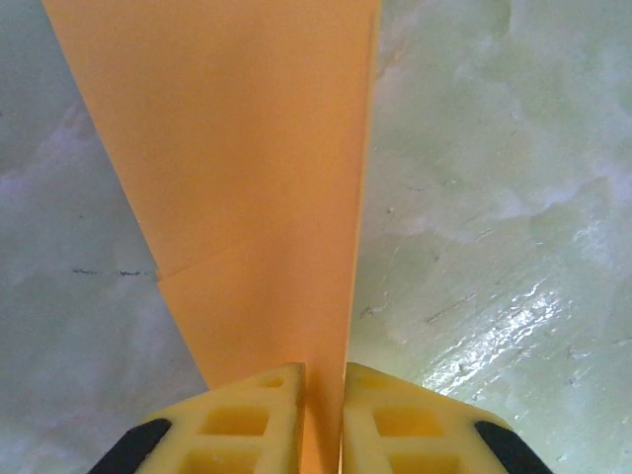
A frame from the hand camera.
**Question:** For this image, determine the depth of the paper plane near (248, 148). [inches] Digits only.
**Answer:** 4.0

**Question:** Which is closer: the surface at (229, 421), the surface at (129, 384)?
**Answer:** surface at (229, 421)

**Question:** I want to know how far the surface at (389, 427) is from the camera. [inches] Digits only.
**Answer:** 2.8

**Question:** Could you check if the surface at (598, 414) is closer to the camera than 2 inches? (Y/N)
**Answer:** N

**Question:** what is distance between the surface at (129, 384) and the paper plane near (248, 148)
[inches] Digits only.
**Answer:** 2.7

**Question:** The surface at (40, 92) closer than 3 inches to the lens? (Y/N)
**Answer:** N

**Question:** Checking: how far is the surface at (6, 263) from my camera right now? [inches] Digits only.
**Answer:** 4.0

